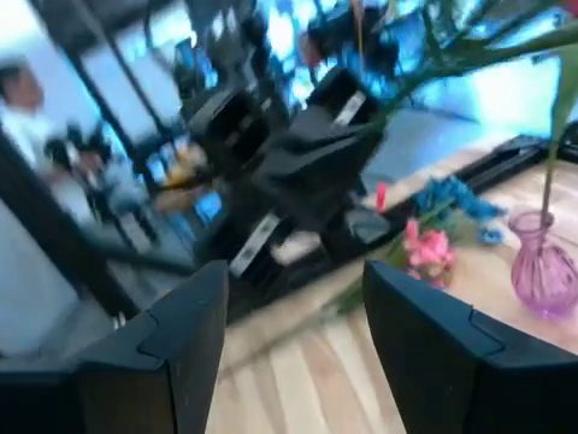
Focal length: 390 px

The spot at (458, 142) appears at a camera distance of 277 cm.
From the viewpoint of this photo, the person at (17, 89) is 230 cm away.
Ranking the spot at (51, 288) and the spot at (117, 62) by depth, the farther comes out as the spot at (51, 288).
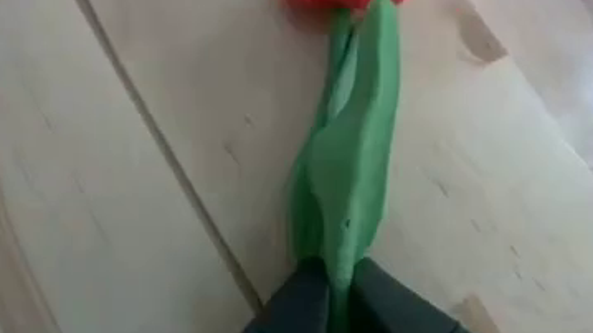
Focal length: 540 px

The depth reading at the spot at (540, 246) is 12 cm.
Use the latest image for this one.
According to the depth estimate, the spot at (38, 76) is 12 cm from the camera.
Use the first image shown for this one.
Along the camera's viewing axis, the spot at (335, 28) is 373 cm out.
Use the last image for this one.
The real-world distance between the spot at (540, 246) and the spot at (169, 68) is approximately 10 cm.
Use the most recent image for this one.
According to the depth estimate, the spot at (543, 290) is 12 cm from the camera.
